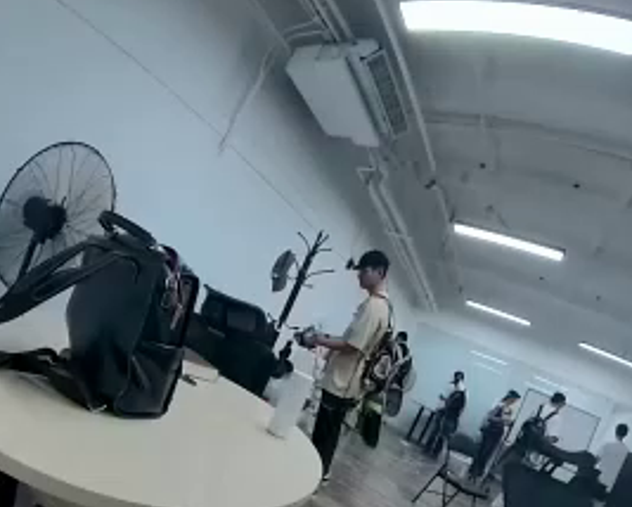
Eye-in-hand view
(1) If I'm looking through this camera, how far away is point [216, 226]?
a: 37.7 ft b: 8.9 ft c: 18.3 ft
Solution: b
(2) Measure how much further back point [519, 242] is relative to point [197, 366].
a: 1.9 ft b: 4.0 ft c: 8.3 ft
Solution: c
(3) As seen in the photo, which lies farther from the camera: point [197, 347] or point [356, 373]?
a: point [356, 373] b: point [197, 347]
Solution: a
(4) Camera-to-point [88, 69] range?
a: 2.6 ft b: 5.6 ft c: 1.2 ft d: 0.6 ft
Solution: b
